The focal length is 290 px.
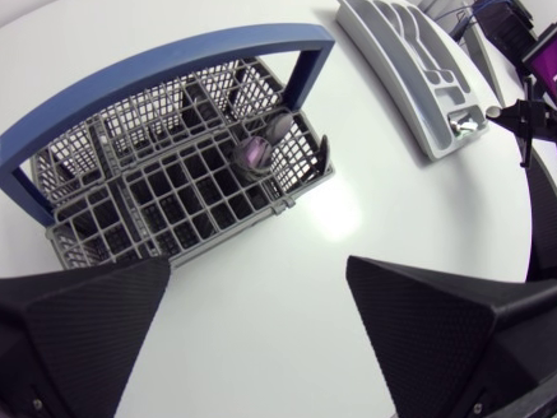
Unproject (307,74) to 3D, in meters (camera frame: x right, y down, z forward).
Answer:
(0.022, -0.097, 0.192)

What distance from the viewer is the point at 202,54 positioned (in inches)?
4.36

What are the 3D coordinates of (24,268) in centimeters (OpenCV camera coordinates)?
(-28.4, 7.3, 22.8)

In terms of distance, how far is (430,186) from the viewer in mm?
437

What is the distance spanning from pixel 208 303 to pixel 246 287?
0.046 metres

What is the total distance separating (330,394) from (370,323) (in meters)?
0.286

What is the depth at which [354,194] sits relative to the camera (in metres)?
0.382

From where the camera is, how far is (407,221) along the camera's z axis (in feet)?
1.320

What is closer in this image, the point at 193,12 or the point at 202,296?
the point at 202,296

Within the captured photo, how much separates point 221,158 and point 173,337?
7.69 inches

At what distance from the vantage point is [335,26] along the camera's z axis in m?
0.478

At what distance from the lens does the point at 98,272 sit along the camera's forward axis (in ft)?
0.219

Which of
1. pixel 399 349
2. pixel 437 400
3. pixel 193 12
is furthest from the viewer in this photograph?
pixel 193 12

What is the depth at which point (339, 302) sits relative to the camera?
0.337m

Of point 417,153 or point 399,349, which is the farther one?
point 417,153

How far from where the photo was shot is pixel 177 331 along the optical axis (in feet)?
0.895

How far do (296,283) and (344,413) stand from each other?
196mm
